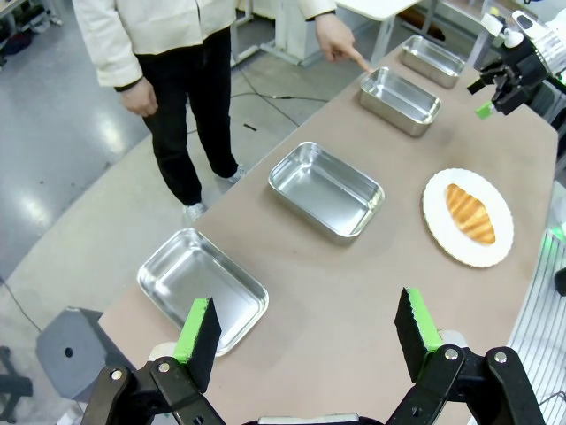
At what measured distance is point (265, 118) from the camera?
1899 millimetres

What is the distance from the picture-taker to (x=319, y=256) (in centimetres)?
53.9

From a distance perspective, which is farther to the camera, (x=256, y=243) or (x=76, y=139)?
(x=76, y=139)

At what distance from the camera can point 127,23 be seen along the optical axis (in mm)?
599

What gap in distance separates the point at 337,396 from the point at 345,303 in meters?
0.15

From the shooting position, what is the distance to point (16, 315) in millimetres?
1278

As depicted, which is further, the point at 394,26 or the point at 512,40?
the point at 394,26

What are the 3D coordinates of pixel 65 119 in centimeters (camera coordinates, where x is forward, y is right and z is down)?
(193.4, -162.8, -73.2)

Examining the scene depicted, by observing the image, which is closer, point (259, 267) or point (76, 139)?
point (259, 267)

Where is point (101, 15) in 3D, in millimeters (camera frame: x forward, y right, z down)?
(509, -387, -429)

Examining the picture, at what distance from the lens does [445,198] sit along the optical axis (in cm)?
59.3

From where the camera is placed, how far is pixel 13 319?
1265 millimetres

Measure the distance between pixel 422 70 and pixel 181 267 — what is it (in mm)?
797

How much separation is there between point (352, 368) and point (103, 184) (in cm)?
173.9

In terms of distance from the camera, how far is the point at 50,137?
6.091 ft

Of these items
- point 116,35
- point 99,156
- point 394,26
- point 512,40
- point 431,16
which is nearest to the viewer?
point 512,40

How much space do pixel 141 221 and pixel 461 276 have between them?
1504mm

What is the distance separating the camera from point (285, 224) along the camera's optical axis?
564 millimetres

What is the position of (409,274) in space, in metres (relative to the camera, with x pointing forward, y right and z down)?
(0.527, 0.222, 0.101)

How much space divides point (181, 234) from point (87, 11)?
1.724 ft

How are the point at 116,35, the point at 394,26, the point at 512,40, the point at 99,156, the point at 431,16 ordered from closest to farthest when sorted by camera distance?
the point at 512,40, the point at 116,35, the point at 99,156, the point at 431,16, the point at 394,26

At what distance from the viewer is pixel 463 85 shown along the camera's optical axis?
2.609ft

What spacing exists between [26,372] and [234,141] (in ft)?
5.82
